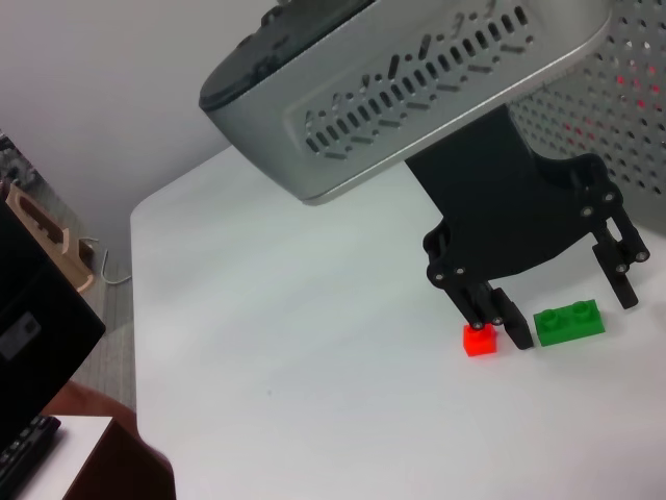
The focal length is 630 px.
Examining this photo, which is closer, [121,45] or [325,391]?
[325,391]

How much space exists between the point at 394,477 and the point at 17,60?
605mm

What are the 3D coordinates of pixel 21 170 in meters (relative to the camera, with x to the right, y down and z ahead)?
(-1.726, -0.454, 3.458)

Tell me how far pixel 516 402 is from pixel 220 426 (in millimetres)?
185

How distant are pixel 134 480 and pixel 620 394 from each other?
0.696m

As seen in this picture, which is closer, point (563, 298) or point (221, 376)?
point (563, 298)

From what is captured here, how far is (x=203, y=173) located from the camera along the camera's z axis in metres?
0.718

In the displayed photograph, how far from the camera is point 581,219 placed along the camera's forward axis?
0.812 ft

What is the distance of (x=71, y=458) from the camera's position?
781mm

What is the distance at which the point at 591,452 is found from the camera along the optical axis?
27.4 cm

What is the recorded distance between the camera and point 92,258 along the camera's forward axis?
8.891 ft

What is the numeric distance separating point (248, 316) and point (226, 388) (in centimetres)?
6.7

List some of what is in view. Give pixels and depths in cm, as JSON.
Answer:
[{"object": "green block", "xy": [568, 321], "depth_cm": 32.1}, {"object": "red block", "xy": [480, 340], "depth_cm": 33.6}]

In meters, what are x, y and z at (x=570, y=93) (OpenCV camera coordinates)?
(0.121, -0.084, 0.332)

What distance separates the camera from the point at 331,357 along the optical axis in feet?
1.290

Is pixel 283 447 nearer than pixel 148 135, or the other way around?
pixel 283 447

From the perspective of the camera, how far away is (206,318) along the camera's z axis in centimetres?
49.3

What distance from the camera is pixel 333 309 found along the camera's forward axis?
1.402 feet
